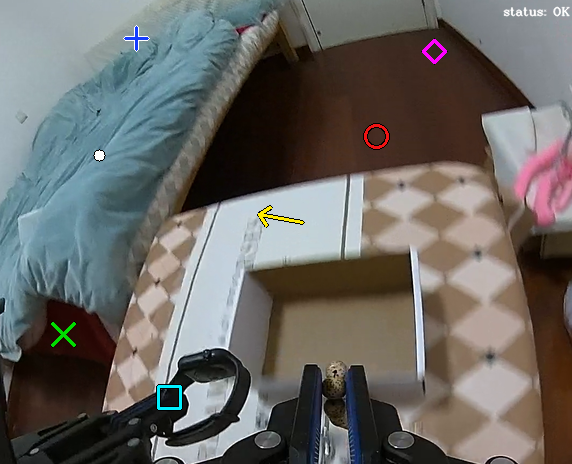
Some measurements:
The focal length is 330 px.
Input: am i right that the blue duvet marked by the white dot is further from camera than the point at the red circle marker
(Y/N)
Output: N
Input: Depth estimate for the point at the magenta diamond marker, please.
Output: About 164.1 cm
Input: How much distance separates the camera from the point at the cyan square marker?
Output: About 18.7 cm
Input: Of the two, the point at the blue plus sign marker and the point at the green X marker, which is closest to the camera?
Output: The point at the green X marker
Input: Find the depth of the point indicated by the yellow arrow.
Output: About 51.0 cm
